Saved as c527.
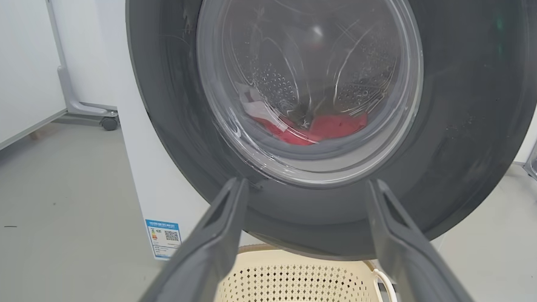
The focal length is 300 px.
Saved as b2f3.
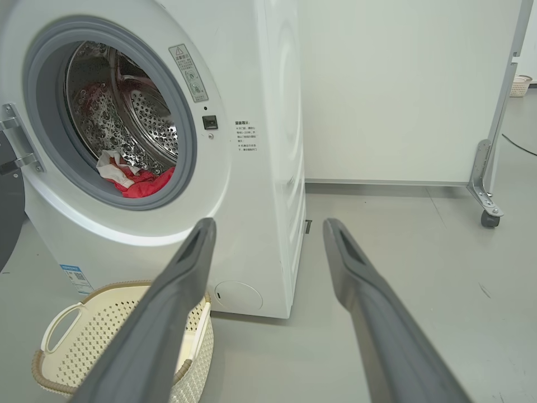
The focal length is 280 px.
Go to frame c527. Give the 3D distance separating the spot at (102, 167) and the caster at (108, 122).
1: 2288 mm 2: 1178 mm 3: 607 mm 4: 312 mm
4: 312 mm
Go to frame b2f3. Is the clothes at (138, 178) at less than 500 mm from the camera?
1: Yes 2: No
2: No
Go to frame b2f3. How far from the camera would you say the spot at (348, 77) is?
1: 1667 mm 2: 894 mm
2: 894 mm
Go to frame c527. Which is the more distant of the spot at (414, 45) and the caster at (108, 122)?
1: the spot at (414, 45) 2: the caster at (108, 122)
2: the caster at (108, 122)
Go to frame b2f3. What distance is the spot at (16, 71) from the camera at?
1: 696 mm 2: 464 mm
2: 464 mm
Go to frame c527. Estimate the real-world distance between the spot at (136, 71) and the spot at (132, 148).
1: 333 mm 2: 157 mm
2: 157 mm
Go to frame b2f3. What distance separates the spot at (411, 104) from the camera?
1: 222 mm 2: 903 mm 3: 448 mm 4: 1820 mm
2: 903 mm
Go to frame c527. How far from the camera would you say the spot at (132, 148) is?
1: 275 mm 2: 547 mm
2: 547 mm
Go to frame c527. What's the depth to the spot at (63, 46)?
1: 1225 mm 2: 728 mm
1: 1225 mm
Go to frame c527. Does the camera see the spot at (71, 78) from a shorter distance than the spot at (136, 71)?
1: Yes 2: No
2: No
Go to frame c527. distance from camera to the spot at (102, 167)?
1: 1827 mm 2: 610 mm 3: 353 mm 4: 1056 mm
4: 1056 mm
